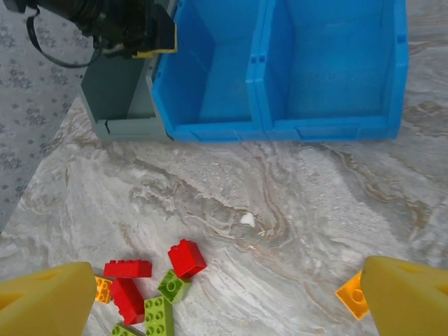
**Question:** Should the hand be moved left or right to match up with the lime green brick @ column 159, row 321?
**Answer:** left

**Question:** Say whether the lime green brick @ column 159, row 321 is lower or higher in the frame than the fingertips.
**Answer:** lower

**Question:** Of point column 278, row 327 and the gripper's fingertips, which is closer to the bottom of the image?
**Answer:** point column 278, row 327

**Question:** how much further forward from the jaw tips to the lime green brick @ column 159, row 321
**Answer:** 0.165 meters

